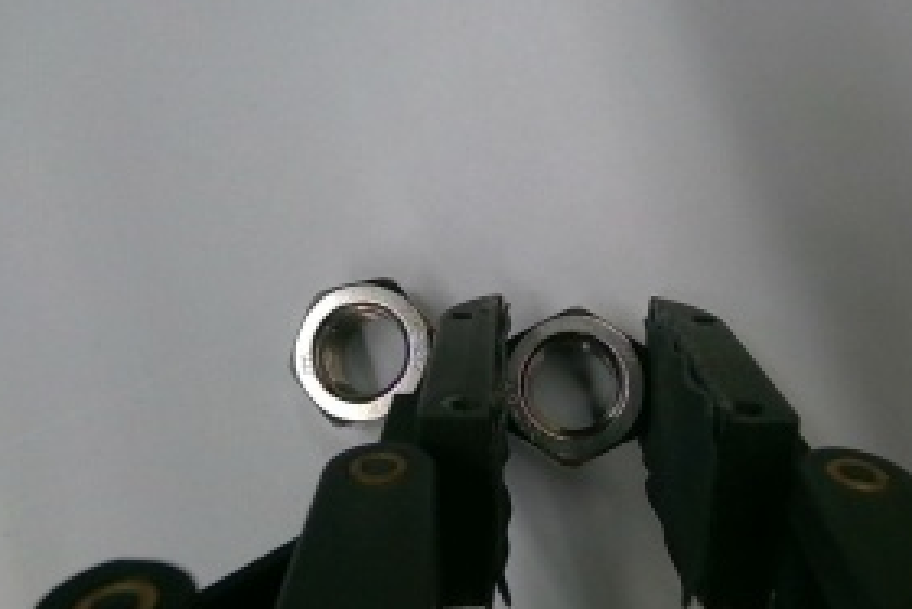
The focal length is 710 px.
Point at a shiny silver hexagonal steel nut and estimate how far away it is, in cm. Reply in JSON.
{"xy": [353, 304], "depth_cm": 10.9}
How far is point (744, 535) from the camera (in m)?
0.070
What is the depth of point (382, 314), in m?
0.111
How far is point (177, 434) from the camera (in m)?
0.117
